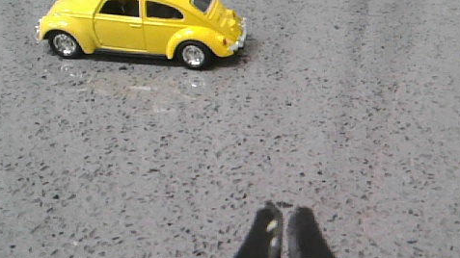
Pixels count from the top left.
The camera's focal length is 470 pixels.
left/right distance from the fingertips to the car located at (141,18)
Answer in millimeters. left by 73 mm
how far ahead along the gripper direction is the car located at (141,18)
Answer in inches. 6 in
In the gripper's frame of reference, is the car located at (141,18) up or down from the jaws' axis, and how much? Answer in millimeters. up by 30 mm
